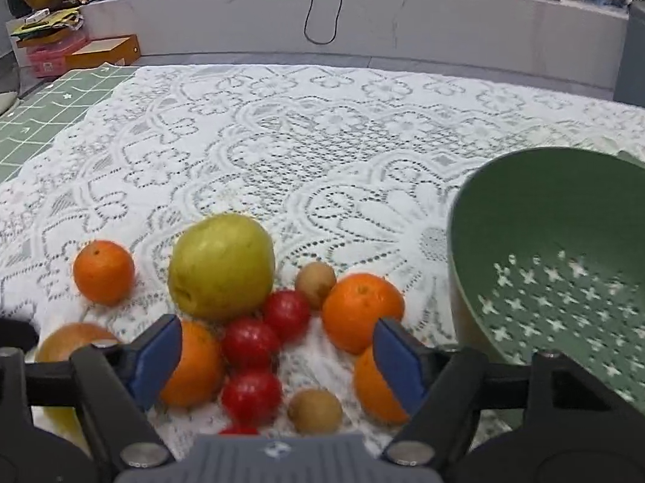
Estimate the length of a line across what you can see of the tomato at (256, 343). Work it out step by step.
Real size ≈ 3.2 cm
Opposite edges: (223, 346), (281, 341)
Apparent size = √((281 - 223)² + (346 - 341)²) = 58 px
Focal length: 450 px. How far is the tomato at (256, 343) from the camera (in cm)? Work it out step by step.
Distance from the camera = focal length × real size / apparent size = 450 × 3.2 / 58 = 24.8 cm
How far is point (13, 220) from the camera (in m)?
0.385
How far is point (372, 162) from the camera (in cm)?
39.6
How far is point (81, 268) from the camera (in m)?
0.283
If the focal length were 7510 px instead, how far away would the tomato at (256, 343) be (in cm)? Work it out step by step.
Distance from the camera = focal length × real size / apparent size = 7510 × 3.2 / 58 = 414.3 cm
